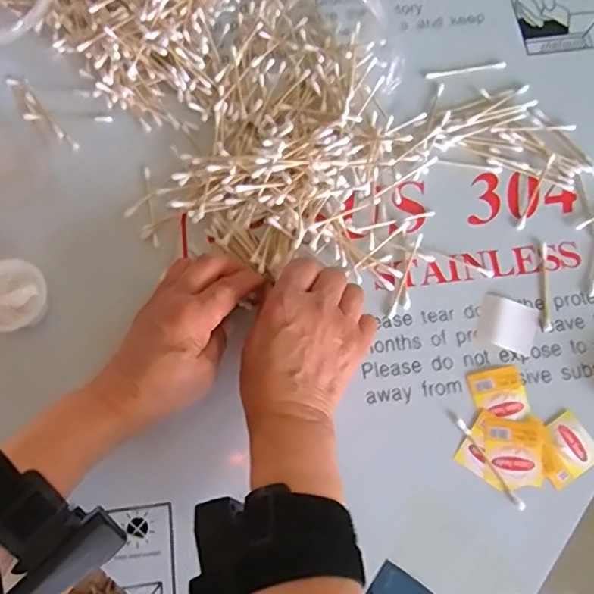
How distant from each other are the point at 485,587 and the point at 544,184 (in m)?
0.312

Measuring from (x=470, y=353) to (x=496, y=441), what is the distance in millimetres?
66

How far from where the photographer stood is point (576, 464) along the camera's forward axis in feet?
1.251

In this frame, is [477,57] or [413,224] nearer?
[413,224]

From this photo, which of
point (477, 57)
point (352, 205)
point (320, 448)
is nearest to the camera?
point (320, 448)

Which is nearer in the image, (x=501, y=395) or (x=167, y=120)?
(x=501, y=395)

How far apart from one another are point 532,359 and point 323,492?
0.206 meters

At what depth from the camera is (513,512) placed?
14.59 inches

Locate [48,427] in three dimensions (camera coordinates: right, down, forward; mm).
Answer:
(-150, 79, 323)

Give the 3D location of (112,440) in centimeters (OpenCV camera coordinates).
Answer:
(-11.3, 8.8, 32.9)

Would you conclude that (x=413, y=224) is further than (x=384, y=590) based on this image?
Yes

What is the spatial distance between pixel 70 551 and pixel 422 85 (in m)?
0.445

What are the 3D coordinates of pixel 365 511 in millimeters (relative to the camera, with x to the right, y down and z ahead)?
(48, 150, 374)

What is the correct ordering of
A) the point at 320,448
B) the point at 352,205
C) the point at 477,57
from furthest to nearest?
the point at 477,57, the point at 352,205, the point at 320,448

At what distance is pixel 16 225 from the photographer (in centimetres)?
45.0

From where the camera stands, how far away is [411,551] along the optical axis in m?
0.366

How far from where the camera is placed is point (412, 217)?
0.435 meters

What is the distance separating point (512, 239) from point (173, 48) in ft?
1.051

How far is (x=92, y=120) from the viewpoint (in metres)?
0.463

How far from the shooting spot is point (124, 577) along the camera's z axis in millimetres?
358

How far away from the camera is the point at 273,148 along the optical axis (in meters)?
0.414

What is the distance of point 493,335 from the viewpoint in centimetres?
41.1

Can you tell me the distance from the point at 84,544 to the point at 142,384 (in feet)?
0.321
